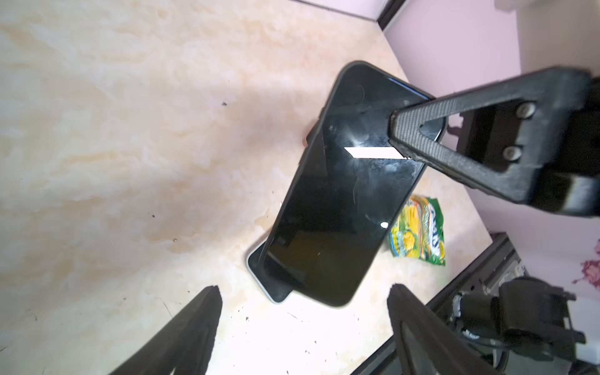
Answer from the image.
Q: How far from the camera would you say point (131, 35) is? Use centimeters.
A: about 32.1 cm
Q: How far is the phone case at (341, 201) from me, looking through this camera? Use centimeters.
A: about 14.2 cm
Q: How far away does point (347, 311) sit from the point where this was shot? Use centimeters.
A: about 31.2 cm
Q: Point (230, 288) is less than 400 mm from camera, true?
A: yes
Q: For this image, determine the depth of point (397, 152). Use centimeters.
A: about 13.4 cm
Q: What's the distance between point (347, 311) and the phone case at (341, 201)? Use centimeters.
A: about 24.3 cm
